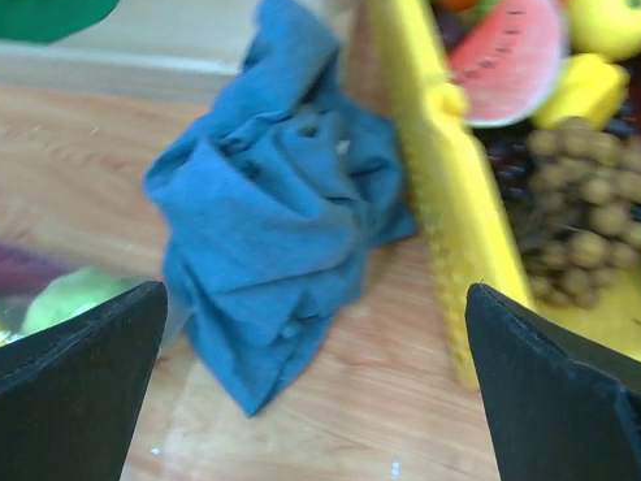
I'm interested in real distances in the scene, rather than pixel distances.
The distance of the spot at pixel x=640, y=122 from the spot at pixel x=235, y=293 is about thirty-nine centimetres.
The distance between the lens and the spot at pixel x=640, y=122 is forty-five centimetres.
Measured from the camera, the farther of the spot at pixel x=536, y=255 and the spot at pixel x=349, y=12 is the spot at pixel x=349, y=12.
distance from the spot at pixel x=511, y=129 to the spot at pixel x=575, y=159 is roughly seven centimetres
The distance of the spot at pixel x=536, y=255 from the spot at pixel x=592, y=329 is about nine centimetres.
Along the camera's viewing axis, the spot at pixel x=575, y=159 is thirty-eight centimetres out.
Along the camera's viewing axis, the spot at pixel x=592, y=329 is forty-three centimetres out.
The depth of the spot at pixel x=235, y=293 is forty centimetres.
